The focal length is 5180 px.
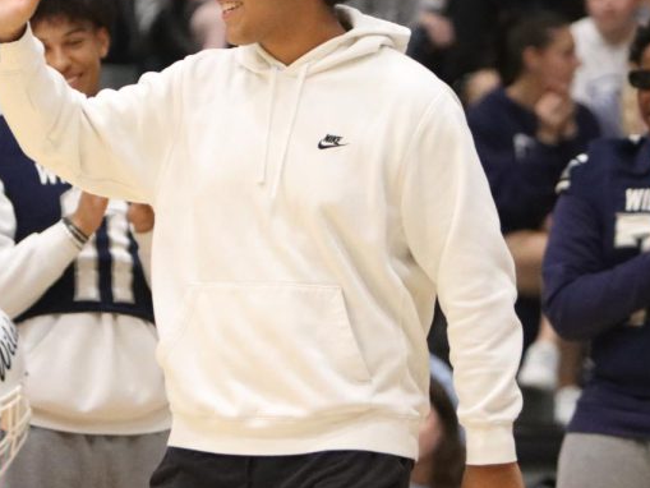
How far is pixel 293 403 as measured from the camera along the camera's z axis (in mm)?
8366

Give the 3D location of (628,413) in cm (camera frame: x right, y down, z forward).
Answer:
(66, 37, 1133)

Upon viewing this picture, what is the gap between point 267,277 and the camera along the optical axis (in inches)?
333

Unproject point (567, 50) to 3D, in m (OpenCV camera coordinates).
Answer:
(0.84, -0.67, 17.84)

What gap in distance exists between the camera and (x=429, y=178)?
8501 millimetres

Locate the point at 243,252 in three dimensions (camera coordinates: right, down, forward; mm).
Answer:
(-134, 14, 8509)

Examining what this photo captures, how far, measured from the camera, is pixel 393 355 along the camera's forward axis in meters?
8.49

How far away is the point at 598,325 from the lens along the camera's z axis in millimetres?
11362

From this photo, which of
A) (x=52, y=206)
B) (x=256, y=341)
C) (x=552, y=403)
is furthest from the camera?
(x=552, y=403)

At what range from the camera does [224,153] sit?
8.60 metres

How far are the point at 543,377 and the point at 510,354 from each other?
839cm

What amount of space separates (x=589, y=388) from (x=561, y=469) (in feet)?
0.66

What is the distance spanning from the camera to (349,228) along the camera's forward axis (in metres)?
8.45

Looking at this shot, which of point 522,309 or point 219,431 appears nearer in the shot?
point 219,431

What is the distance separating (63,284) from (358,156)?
2446mm

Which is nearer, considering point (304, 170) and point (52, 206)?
point (304, 170)

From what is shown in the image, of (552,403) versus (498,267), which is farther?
(552,403)

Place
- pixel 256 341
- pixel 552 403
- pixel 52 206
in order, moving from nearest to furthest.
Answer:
pixel 256 341, pixel 52 206, pixel 552 403

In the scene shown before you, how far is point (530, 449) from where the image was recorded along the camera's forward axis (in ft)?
54.5

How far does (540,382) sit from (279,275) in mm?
8514

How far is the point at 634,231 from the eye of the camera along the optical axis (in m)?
11.6

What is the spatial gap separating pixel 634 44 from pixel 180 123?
128 inches

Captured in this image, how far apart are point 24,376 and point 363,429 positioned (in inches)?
75.1
